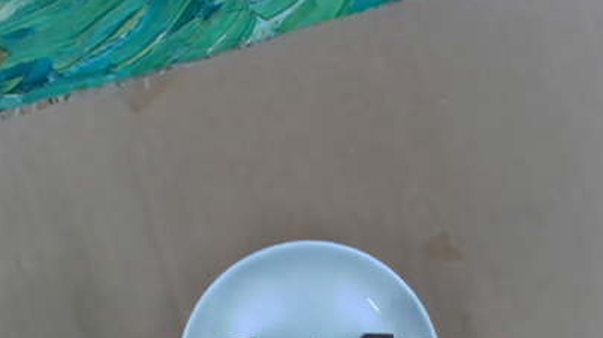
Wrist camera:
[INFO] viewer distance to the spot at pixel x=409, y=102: 28.3 cm
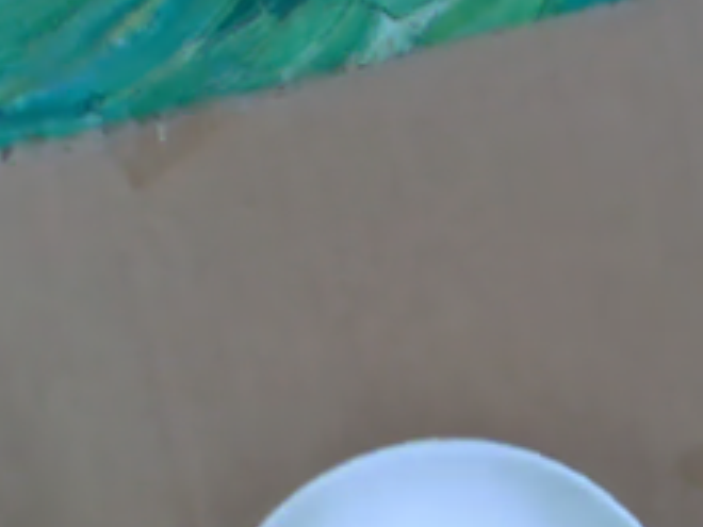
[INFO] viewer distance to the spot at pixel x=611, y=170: 31.3 cm
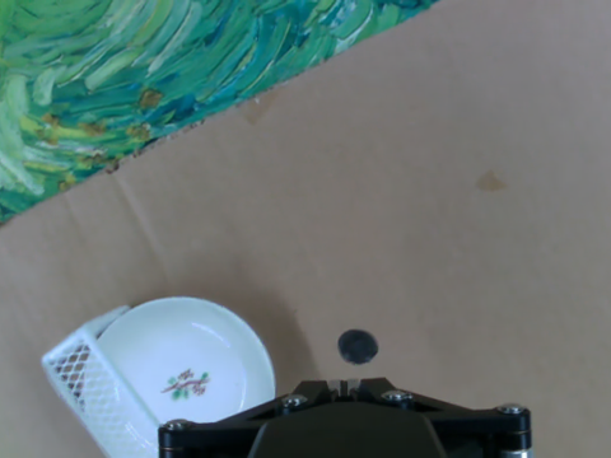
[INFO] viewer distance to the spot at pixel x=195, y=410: 33.2 cm
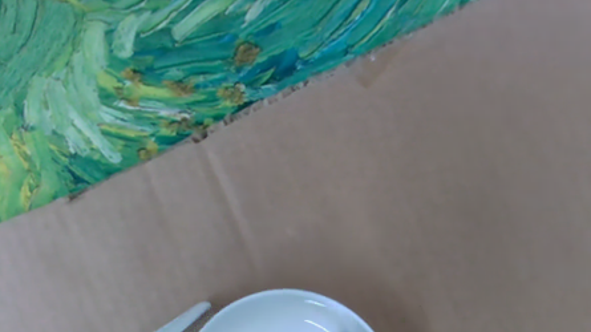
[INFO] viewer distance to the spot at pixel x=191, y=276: 30.8 cm
